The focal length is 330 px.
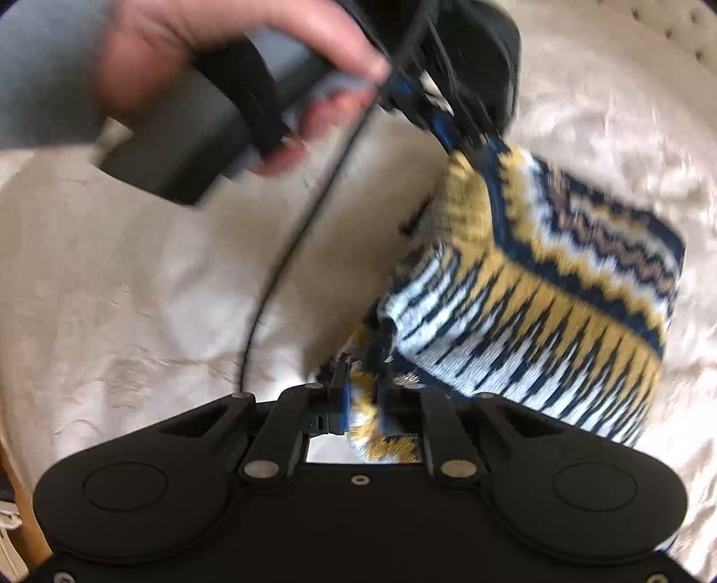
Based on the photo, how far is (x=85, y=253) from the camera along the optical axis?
0.194 m

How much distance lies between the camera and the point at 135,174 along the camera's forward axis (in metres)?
0.082

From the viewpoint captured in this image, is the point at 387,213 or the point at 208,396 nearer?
the point at 208,396

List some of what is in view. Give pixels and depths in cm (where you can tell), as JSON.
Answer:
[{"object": "garment", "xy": [537, 305]}, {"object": "black cable", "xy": [278, 268]}, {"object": "tufted headboard", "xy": [678, 28]}, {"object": "bedspread", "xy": [112, 292], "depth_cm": 19.2}]

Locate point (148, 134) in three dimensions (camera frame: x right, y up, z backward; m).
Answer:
(-0.069, 0.051, -0.080)

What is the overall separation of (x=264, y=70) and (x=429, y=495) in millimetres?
121

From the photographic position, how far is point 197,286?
0.657 ft

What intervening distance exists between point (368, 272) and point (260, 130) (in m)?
0.119

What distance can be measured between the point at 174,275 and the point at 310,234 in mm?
101

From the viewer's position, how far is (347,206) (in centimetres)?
23.0

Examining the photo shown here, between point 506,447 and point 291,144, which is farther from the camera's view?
point 291,144

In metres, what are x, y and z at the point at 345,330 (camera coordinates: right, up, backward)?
(-0.011, -0.020, -0.189)

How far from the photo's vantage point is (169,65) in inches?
2.99

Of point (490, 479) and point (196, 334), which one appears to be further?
point (196, 334)

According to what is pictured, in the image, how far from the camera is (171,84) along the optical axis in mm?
80

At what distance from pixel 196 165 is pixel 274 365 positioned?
0.390ft

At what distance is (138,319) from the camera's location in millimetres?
190

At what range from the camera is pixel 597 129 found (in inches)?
11.85
